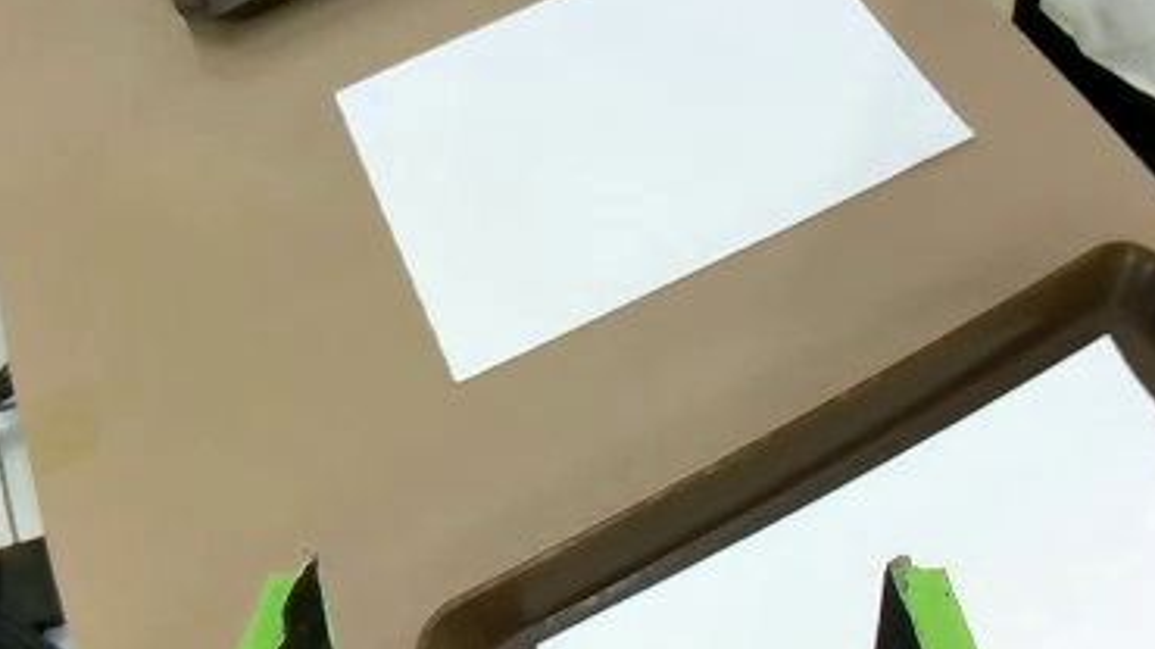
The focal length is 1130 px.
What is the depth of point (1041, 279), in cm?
52.1
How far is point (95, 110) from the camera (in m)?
0.68
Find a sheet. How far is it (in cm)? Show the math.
Location: (653, 129)
Edge pixels: (393, 240), (868, 16)
Apparent size = sqrt((868 - 393)^2 + (240 - 16)^2) = 525 px
Actual size: about 29.2 cm
Depth = focal length * actual size / apparent size = 1130 * 29.2 / 525 = 62.8 cm
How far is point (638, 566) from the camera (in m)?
0.47
